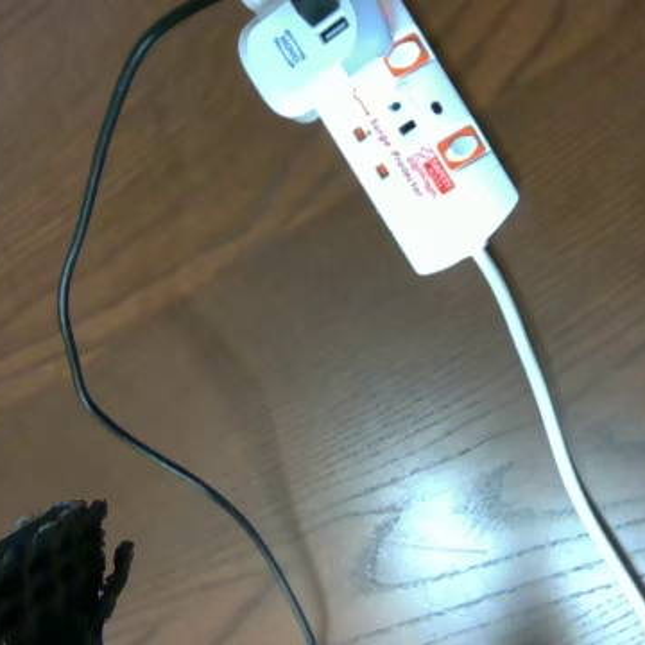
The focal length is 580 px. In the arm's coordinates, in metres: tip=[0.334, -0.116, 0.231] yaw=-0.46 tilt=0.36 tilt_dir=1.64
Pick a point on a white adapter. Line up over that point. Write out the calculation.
White adapter: pixel (343, 63)
Spot straight below the gripper: (452, 333)
Error right in the picture ≈ -0.047 m
Error up in the picture ≈ 0.129 m
Picture right, in the arm's axes = (cos(yaw), sin(yaw)) = (cos(-0.46), sin(-0.46)) = (0.896, -0.444)
Picture up, in the arm's axes = (-sin(yaw), cos(yaw)) = (0.444, 0.896)
Move = error right × picture right + error up × picture up = -0.047 × (0.896, -0.444) + 0.129 × (0.444, 0.896) = (0.015, 0.136) m
Target = tip + move = (0.334, -0.116) + (0.015, 0.136) = (0.349, 0.020) m
Distance to move = √(0.015² + 0.136²) = 0.137 m
Lined up before the move (within 0.02 m)? 0.137 ≥ 0.02, so no
